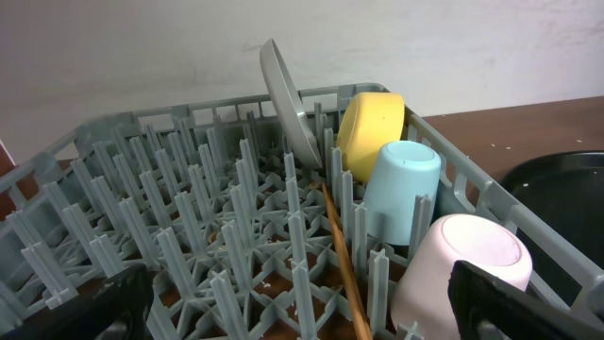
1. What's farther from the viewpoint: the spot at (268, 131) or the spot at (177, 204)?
the spot at (268, 131)
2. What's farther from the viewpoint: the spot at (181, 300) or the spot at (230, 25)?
the spot at (230, 25)
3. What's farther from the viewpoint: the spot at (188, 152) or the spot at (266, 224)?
the spot at (188, 152)
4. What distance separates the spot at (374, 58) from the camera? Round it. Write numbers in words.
fifty-seven centimetres
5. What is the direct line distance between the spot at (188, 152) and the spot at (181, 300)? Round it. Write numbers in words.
thirty-one centimetres
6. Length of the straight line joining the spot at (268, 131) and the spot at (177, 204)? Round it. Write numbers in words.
twenty-six centimetres
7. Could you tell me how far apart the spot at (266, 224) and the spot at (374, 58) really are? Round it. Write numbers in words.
thirty-eight centimetres
